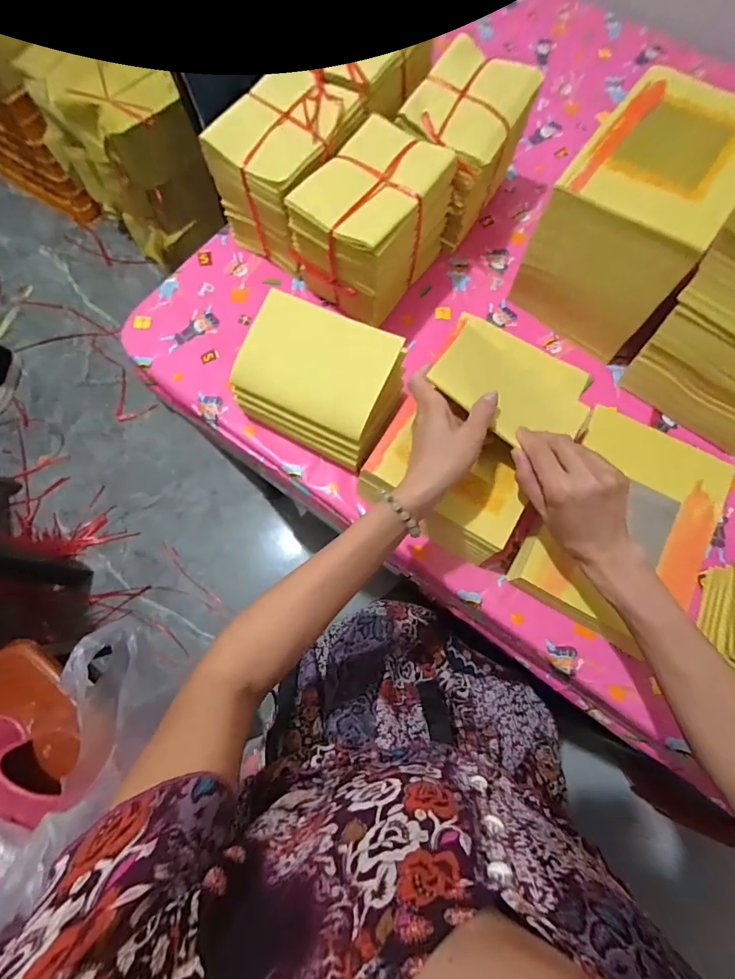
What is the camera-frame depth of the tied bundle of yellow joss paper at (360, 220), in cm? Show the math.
Edges: (444, 148), (320, 298)
Real span across the line of sight ~ 24.2 cm
Span in pixels = sqrt((444 - 320)**2 + (298 - 148)**2) = 195 px
Focal length ~ 430 px
Depth = focal length * real span / span in pixels = 430 * 24.2 / 195 = 53.4 cm
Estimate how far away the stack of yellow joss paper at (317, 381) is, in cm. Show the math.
Edges: (245, 337), (394, 412)
Real span across the line of sight ~ 19.0 cm
Span in pixels = sqrt((394 - 245)**2 + (412 - 337)**2) = 167 px
Depth = focal length * real span / span in pixels = 430 * 19.0 / 167 = 48.9 cm
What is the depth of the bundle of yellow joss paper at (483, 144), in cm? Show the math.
Edges: (529, 65), (443, 247)
Real span across the line of sight ~ 27.1 cm
Span in pixels = sqrt((529 - 443)**2 + (247 - 65)**2) = 201 px
Depth = focal length * real span / span in pixels = 430 * 27.1 / 201 = 58.0 cm
